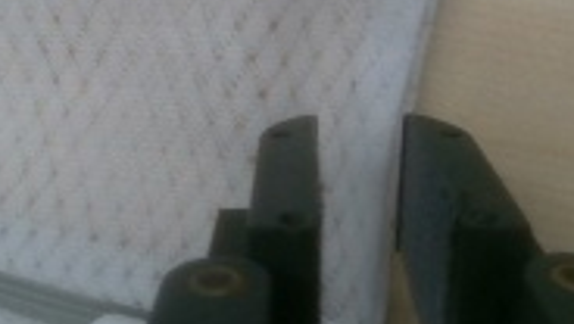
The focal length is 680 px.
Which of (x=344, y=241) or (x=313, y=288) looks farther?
(x=344, y=241)

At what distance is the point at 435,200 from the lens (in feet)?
0.279

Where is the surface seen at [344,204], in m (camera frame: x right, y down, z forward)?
(0.010, 0.007, 0.123)

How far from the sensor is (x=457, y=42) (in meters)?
0.133

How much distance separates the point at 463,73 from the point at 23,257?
0.317 feet

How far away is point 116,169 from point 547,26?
90 mm

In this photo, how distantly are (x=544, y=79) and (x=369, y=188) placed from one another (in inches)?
1.73

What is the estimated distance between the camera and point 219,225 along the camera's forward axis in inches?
3.46

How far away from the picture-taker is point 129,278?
135 millimetres

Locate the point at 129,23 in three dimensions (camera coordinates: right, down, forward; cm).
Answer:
(-3.1, -2.8, 13.3)

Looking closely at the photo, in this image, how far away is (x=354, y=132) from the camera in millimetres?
120

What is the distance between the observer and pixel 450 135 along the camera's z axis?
0.095 m

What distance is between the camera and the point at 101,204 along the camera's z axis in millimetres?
137

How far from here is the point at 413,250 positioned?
95 millimetres

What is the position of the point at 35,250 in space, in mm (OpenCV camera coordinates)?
(-51, 18, 139)

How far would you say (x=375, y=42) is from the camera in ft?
0.391

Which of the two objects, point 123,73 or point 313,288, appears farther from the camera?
point 123,73

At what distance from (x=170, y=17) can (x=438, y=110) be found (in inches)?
2.16

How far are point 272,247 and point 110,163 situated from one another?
69 mm
